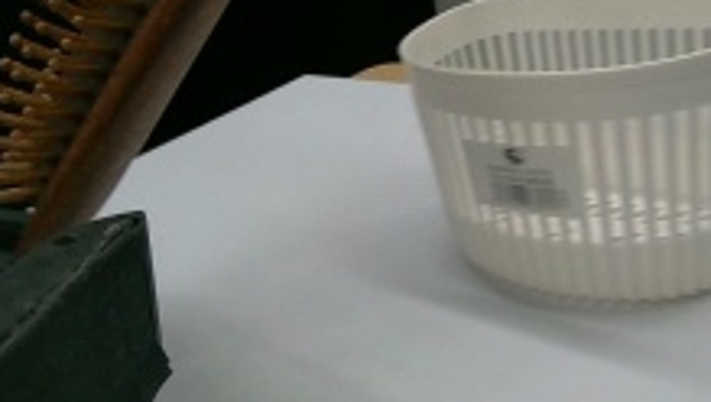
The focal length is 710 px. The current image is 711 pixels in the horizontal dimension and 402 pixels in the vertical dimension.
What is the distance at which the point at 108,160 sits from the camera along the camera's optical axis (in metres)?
0.204

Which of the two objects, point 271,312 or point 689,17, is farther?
point 271,312

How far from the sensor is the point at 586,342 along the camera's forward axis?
261 millimetres

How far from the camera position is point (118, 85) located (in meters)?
0.194

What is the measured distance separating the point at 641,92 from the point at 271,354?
18.3cm

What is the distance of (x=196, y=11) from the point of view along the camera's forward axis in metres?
0.184

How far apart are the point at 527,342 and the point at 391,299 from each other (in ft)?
0.234

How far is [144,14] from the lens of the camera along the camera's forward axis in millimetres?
194

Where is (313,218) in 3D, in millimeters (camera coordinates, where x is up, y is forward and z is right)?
(-10, 415, -24)

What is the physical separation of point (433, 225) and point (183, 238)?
15.7 cm

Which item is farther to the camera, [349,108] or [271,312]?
[349,108]

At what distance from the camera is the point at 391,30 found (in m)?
1.617

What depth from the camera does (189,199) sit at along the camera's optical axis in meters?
0.483

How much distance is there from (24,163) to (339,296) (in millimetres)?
157

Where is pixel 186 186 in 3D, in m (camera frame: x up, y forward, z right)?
(0.010, 0.510, -0.118)

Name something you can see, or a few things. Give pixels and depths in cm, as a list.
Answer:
- basket [611, 131]: 23.4 cm
- brush [128, 17]: 19.7 cm

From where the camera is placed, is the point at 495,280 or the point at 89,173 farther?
the point at 495,280

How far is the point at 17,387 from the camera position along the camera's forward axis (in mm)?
67
